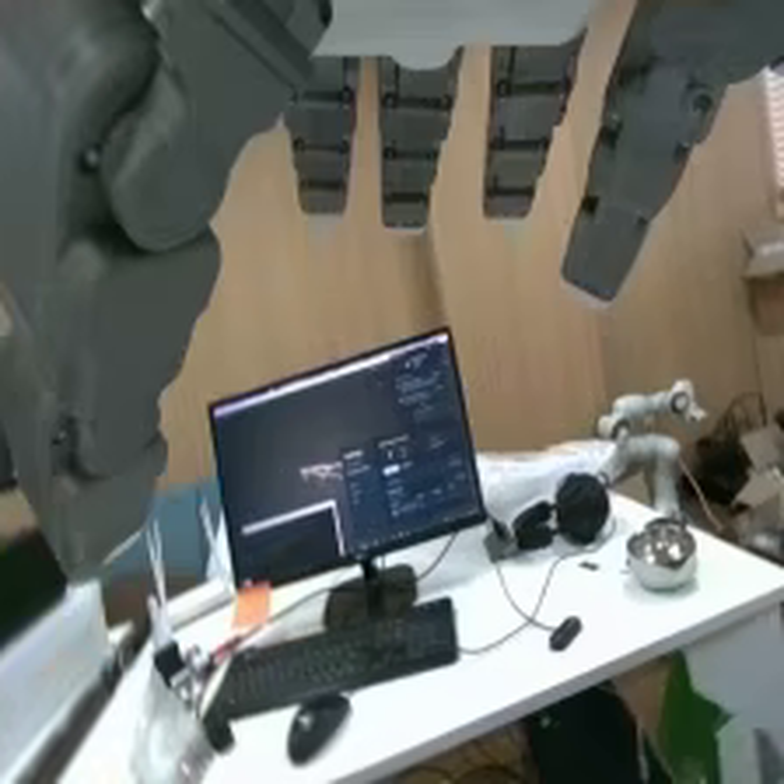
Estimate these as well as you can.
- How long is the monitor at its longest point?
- 54.2 cm.
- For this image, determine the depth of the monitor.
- 102.9 cm.
